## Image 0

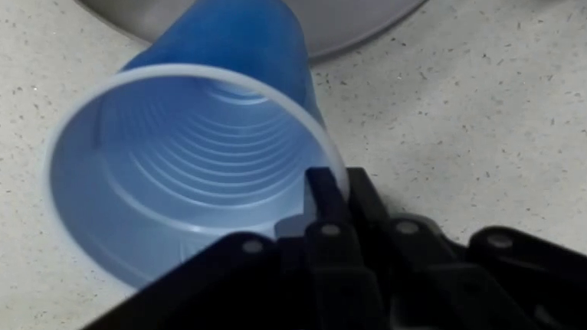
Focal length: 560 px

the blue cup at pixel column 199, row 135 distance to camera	0.230 metres
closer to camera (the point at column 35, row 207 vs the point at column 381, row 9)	the point at column 381, row 9
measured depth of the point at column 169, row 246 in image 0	0.198 metres
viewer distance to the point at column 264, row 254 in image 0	0.116 metres
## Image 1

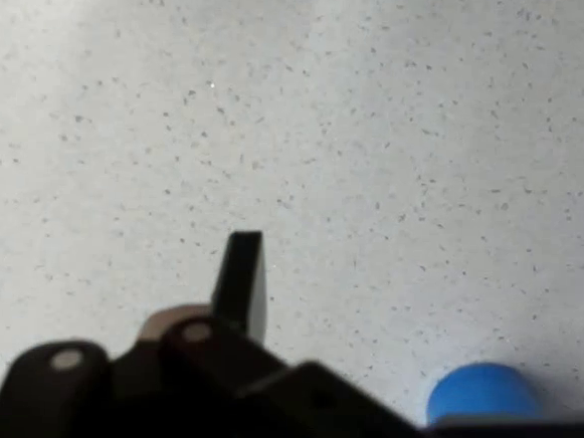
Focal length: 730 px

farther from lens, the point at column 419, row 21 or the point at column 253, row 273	the point at column 419, row 21
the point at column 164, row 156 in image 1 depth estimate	0.336 metres
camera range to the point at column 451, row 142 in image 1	0.332 metres
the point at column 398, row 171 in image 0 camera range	0.366 metres
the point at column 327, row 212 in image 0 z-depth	0.137 metres
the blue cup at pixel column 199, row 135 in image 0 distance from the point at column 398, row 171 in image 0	0.173 metres
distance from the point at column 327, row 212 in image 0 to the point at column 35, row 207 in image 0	0.307 metres
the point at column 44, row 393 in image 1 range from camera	0.101 metres
